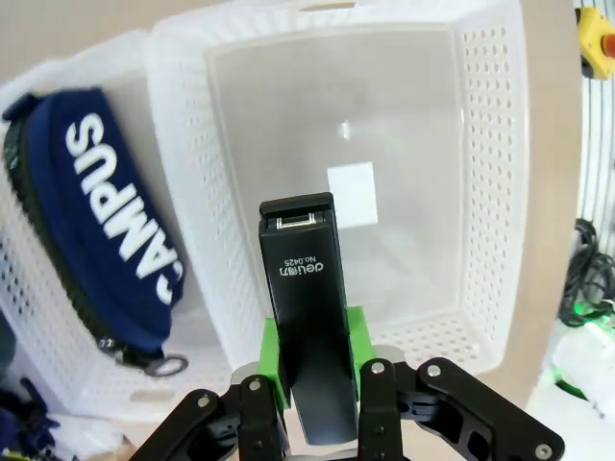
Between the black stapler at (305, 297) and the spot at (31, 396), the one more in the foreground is the black stapler at (305, 297).
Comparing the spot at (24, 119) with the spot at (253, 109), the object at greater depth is the spot at (253, 109).
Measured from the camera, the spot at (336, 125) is 252 millimetres away.
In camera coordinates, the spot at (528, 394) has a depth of 407 millimetres.
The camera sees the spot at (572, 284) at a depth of 488 millimetres.
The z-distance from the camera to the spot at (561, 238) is 311 millimetres.
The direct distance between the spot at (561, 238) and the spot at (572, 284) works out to 278 millimetres.
